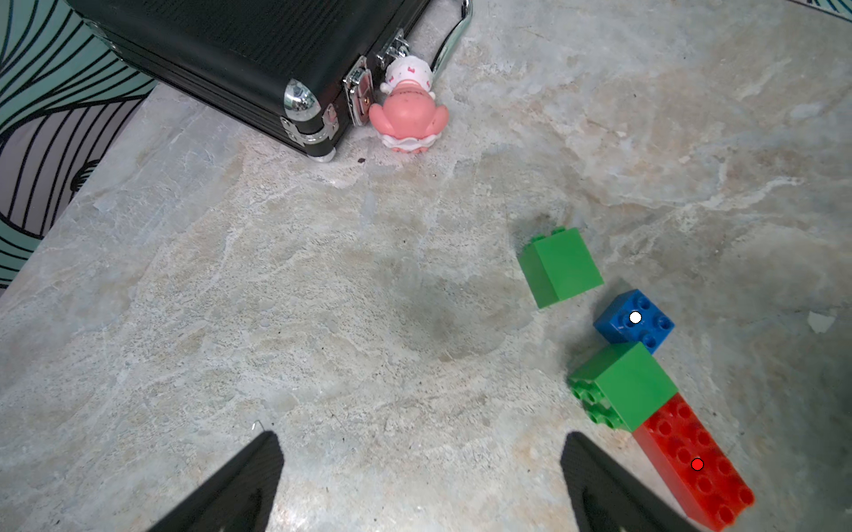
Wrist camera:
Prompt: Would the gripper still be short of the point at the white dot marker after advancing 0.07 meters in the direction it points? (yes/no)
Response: yes

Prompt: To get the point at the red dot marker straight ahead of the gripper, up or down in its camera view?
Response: Head down to aim at the point at the red dot marker.

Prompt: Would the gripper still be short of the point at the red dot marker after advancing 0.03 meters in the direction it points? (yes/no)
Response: yes

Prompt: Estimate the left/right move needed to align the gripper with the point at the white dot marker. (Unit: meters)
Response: Estimate: 0.140 meters right.

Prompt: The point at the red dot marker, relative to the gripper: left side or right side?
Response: Confirmed: right.

